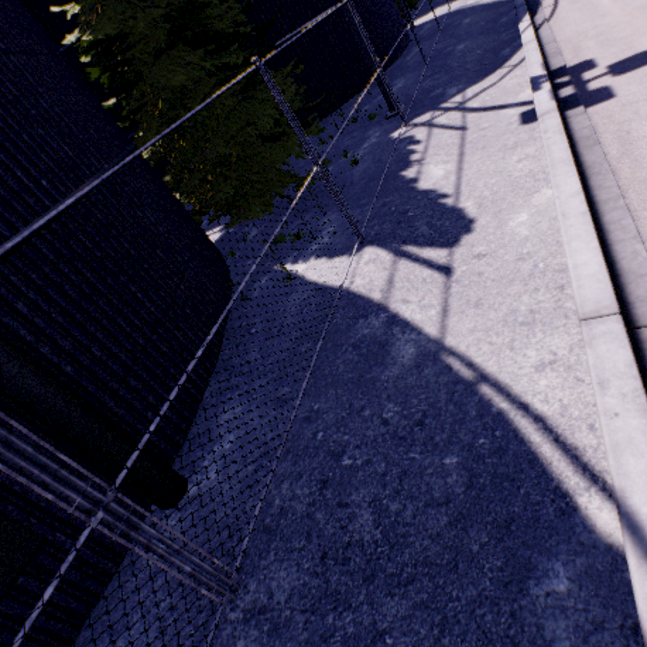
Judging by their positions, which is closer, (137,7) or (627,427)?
(627,427)

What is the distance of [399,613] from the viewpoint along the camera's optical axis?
132 inches

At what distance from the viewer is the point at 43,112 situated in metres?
6.08

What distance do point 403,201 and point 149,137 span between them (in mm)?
5529

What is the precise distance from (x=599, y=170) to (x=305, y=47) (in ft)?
44.4

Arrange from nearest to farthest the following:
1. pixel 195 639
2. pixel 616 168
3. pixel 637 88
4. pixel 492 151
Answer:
1. pixel 195 639
2. pixel 616 168
3. pixel 637 88
4. pixel 492 151

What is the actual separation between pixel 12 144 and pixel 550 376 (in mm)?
6330

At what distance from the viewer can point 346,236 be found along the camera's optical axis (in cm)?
807

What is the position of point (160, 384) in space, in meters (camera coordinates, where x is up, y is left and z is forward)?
(-0.75, 2.04, 6.07)

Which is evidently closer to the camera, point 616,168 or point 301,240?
point 616,168

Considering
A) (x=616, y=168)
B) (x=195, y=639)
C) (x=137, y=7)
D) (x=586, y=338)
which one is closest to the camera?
(x=586, y=338)

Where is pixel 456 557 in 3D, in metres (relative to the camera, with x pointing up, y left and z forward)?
(-1.77, -1.03, 3.51)

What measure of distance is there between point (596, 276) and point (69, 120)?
23.2 feet

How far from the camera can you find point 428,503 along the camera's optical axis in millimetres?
4012

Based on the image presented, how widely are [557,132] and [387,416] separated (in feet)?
16.8

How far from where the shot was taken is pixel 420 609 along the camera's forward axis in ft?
10.9

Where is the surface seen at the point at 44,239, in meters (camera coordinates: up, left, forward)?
(0.96, 3.08, 5.30)

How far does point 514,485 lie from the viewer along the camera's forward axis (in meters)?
3.69

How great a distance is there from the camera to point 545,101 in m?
7.43

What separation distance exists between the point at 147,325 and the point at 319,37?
1440 centimetres

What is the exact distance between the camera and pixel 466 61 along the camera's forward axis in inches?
514

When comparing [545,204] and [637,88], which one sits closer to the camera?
[545,204]

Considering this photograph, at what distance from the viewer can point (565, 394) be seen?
398 cm
